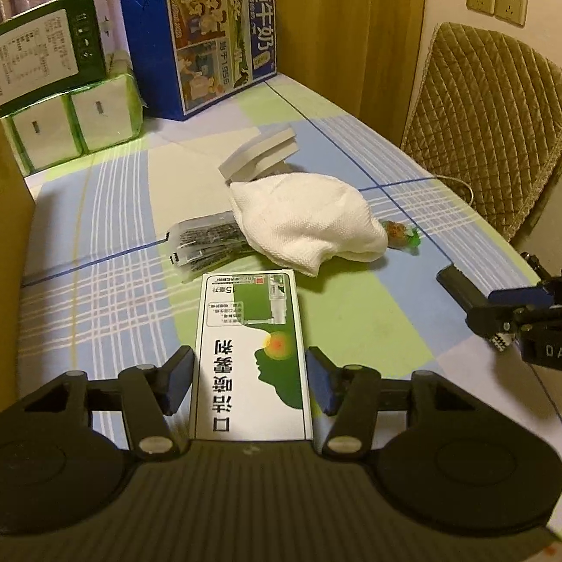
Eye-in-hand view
<question>Which is nearest the camera out of the white towel and the green-and-white box?</question>
<answer>the green-and-white box</answer>
<question>What depth would a depth sensor at the camera report for the checked cloth in m? A rough figure will do.</question>
<answer>0.22 m</answer>
<question>How wide is the white towel from the gripper's point of view in m? A rough figure will do.</question>
<answer>0.09 m</answer>
<question>Could you work out the distance between the checked cloth located at column 108, row 303 and the white towel located at column 303, row 221 in m? A rough figure will do.</question>
<answer>0.15 m</answer>
